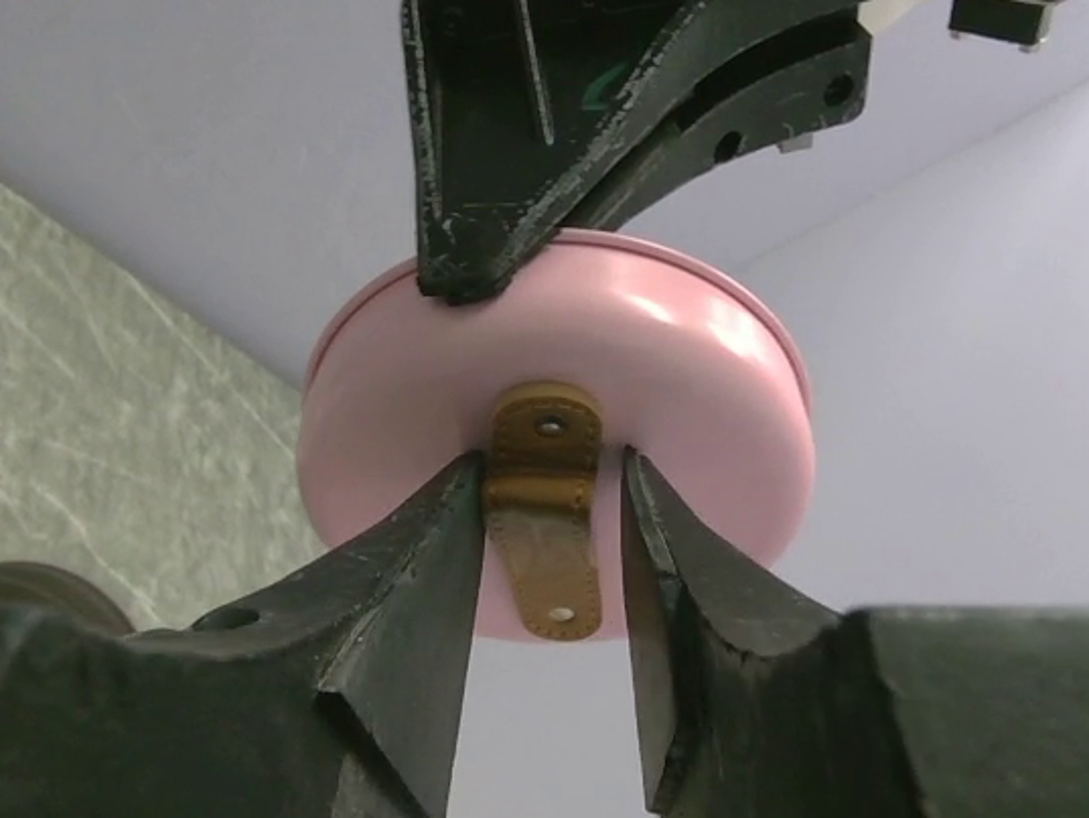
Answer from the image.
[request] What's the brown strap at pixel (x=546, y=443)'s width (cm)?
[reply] 1.8 cm.
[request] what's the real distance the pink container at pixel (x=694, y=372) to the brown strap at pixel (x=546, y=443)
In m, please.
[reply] 0.029 m.
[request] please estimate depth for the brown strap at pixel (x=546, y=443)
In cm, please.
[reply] 14.1 cm.
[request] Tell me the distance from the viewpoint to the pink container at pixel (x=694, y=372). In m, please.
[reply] 0.138 m.
